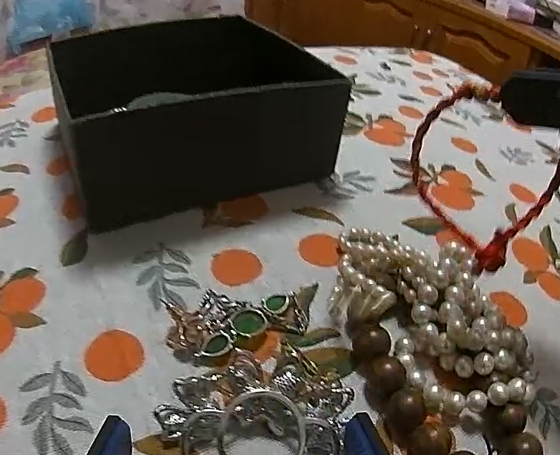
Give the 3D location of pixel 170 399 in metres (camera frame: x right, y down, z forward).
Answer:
(-0.035, 0.054, 0.134)

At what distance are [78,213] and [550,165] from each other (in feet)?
1.086

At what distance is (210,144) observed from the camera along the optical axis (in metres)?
0.189

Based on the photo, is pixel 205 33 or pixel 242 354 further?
pixel 205 33

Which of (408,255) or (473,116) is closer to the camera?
(408,255)

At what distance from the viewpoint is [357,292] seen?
166 mm

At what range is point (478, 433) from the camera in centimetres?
13.7

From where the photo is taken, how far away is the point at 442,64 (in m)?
0.449

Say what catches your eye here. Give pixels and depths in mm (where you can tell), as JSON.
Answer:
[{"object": "black open box", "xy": [199, 116], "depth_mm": 178}, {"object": "red braided cord bracelet", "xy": [444, 209]}, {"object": "pearl necklace", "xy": [444, 309]}, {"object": "brown wooden bead bracelet", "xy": [433, 436]}]

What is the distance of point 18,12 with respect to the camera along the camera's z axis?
158.8cm

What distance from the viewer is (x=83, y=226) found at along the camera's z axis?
193 mm

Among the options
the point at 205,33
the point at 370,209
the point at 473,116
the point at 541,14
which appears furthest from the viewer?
the point at 541,14

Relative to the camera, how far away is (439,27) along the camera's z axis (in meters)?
1.343

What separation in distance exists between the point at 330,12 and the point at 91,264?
5.984 feet

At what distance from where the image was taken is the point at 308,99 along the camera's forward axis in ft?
0.651

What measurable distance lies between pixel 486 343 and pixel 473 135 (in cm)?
22.1

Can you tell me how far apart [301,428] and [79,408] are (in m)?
0.071

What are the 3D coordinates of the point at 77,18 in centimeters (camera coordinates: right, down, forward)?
(-83.5, -94.4, 169.0)
